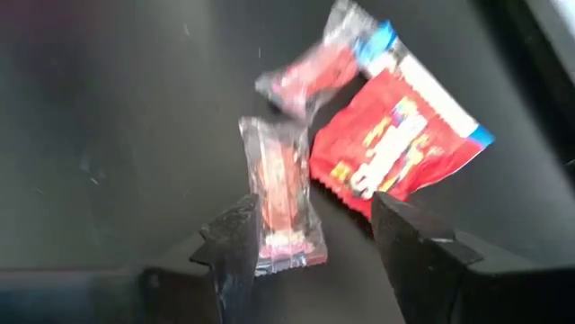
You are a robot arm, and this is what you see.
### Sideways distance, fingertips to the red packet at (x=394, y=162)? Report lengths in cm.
4.6 to the right

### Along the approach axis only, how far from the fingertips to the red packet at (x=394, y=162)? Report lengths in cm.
4.5

